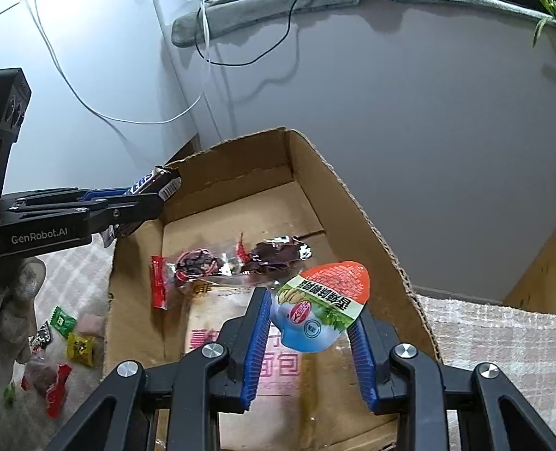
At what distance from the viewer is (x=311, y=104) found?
1.770 ft

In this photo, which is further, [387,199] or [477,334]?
[387,199]

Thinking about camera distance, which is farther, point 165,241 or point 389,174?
point 389,174

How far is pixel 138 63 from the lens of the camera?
50.1cm

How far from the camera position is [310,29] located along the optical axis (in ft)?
1.381

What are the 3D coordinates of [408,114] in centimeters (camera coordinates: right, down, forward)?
(23.9, -20.8, 46.0)

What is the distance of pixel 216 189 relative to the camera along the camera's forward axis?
285 mm

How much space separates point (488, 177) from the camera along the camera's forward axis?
46.0 centimetres

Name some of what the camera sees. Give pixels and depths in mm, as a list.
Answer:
- jelly cup [323,306]: 103 mm
- woven checked cloth [529,349]: 127 mm
- cardboard box [349,211]: 181 mm

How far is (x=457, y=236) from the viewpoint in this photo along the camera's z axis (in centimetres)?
60.4

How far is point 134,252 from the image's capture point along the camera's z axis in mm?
216

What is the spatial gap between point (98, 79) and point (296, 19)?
40.2 centimetres

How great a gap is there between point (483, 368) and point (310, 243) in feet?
0.598

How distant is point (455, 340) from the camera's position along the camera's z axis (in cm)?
15.4

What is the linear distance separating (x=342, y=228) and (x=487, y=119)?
423 millimetres

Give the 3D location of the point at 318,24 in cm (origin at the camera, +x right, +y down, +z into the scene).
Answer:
(6.2, -35.7, 40.7)

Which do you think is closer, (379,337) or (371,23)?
(379,337)

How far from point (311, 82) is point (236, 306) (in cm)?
47.7
